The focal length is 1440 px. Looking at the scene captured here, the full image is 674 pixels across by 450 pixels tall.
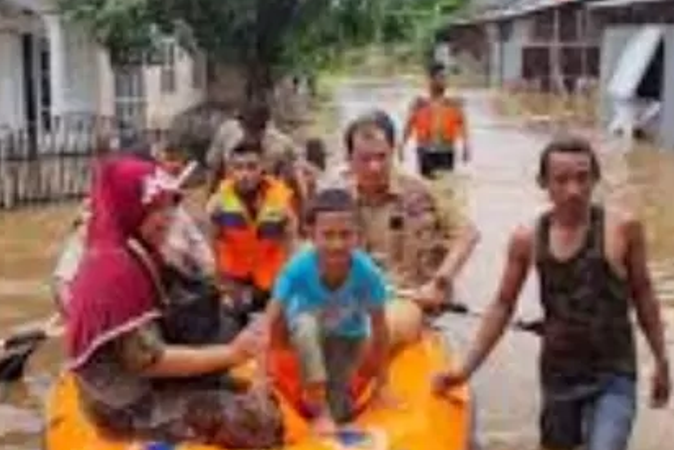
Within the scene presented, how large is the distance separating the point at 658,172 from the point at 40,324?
12168 millimetres

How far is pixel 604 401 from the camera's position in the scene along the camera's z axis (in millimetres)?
6013

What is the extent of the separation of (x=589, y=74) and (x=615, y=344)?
3534 centimetres

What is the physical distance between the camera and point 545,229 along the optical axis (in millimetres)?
6019

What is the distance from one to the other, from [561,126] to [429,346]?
2290 cm

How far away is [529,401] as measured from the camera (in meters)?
7.62

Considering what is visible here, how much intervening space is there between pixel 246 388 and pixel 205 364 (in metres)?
0.54

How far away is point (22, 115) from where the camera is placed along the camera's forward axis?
2360 cm

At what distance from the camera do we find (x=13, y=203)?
15.7 metres

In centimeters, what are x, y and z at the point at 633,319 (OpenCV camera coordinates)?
(138, 44, 665)

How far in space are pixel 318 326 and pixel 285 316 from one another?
0.14m

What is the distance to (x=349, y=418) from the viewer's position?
19.3 feet

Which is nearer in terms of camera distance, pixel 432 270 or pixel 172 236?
pixel 172 236

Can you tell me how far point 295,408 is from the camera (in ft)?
18.9

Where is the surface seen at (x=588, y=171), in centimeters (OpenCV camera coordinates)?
(100, -21, 572)

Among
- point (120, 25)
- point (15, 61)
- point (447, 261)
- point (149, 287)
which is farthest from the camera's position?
point (15, 61)

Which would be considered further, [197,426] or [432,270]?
[432,270]

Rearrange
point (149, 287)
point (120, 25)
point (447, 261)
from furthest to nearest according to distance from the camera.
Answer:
1. point (120, 25)
2. point (447, 261)
3. point (149, 287)

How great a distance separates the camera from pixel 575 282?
234 inches

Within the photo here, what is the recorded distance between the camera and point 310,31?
2026 centimetres

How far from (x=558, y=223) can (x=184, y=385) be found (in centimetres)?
169

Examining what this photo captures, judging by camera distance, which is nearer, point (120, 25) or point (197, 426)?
point (197, 426)

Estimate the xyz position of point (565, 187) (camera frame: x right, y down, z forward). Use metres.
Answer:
(0.91, -0.15, 5.73)
